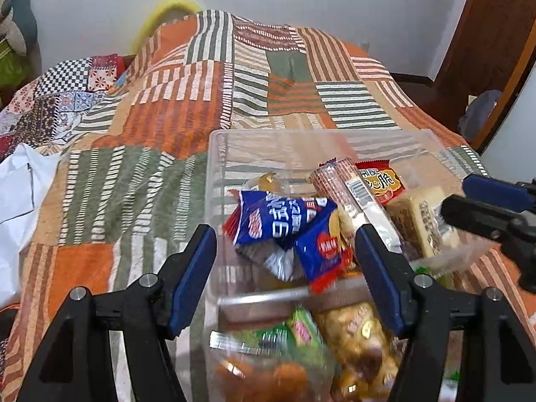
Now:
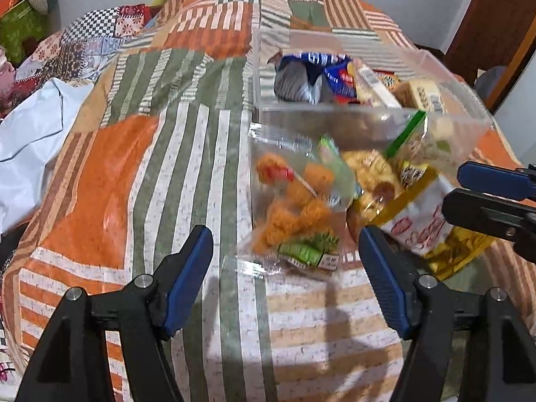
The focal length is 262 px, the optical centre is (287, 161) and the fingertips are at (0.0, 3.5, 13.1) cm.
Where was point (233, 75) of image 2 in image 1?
[195, 184]
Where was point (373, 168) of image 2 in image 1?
[359, 333]
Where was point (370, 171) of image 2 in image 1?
[356, 338]
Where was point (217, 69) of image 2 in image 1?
[176, 178]
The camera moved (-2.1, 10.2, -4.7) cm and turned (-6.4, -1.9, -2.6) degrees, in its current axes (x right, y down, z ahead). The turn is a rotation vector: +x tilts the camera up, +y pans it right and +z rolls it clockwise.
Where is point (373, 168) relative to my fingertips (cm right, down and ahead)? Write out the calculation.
In image 1: (359, 333)
Lens distortion: too large to triangulate
Depth ≈ 20.9 cm
Right of the camera ≈ 7.1 cm
Down from the camera ≈ 0.5 cm
Offset = (right, down, depth) - fingertips = (7.1, 0.5, 20.9) - (0.0, 3.5, 13.1) = (7.1, -3.0, 7.8) cm
Would closing now pinch that exact spot? no
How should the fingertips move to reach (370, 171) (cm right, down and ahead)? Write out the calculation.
In image 1: (356, 338)
Lens distortion: too large to triangulate
Depth ≈ 20.7 cm
Right of the camera ≈ 6.8 cm
Down from the camera ≈ 0.8 cm
Offset = (right, down, depth) - fingertips = (6.8, 0.8, 20.7) - (0.0, 3.5, 13.1) = (6.8, -2.7, 7.6) cm
Would closing now pinch that exact spot? no
